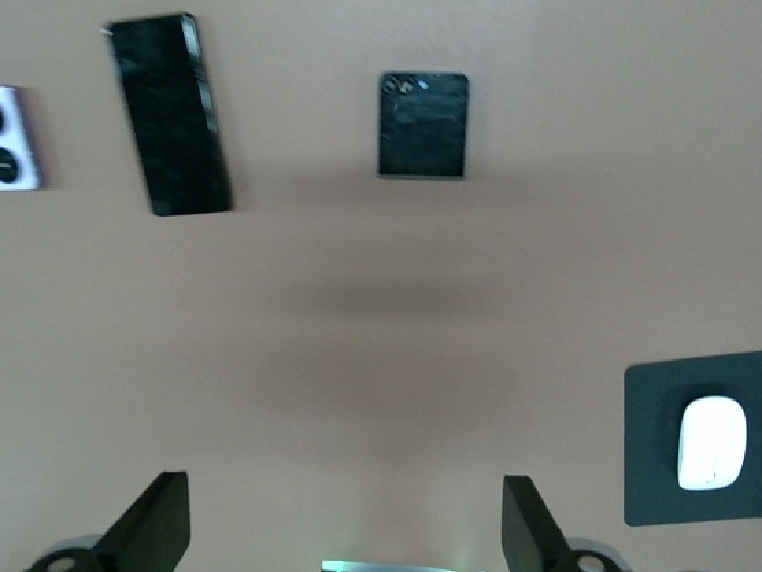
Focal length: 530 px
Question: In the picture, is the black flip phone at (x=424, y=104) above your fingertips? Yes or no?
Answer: Yes

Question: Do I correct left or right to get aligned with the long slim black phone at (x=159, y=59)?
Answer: Left

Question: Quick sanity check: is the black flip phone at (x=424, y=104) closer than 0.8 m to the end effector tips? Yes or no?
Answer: Yes

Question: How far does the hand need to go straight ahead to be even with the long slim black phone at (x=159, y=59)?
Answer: 0.273 m

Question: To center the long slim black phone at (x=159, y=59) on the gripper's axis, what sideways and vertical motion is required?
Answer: Left 0.166 m, then up 0.218 m

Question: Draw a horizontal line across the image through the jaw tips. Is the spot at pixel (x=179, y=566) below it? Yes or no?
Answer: Yes

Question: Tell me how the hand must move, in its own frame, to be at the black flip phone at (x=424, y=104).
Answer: Right 0.044 m, then up 0.182 m, then forward 0.273 m

